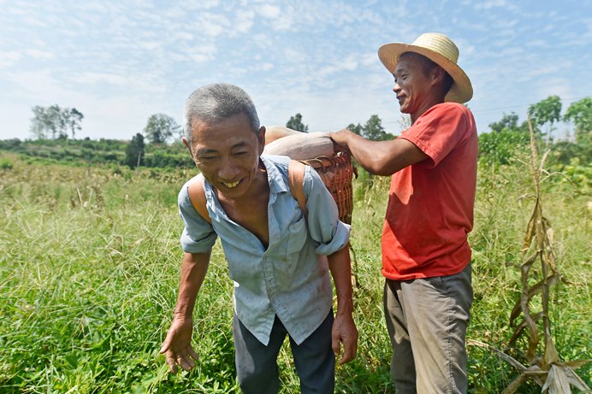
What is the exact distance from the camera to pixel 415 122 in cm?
162

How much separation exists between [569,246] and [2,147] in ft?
183

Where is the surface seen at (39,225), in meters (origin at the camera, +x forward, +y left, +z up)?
(3.49, 2.45, -0.27)

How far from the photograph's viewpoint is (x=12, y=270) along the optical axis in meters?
2.86

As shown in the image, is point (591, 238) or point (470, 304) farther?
point (591, 238)

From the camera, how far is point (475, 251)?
3.17 meters

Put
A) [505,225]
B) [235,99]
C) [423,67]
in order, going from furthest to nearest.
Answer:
[505,225]
[423,67]
[235,99]

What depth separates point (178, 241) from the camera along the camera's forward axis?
3.18 metres

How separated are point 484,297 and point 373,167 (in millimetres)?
1858

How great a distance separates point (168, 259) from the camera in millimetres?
2981

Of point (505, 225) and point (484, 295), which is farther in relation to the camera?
point (505, 225)

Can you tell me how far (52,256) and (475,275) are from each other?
11.8ft

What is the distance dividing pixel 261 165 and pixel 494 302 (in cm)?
215

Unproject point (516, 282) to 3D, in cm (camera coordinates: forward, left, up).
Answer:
(278, -182, -70)

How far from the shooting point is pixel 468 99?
195cm

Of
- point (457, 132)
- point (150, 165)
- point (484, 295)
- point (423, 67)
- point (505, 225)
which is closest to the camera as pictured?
point (457, 132)

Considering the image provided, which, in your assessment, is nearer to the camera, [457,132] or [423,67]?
[457,132]

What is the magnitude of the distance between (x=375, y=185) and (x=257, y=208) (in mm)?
3349

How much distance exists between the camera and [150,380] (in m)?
1.89

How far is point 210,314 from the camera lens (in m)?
2.46

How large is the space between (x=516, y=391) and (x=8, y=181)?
7.72 metres

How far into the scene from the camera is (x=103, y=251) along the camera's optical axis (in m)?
3.18

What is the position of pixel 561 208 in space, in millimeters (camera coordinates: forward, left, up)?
(4462, -3533, -146)
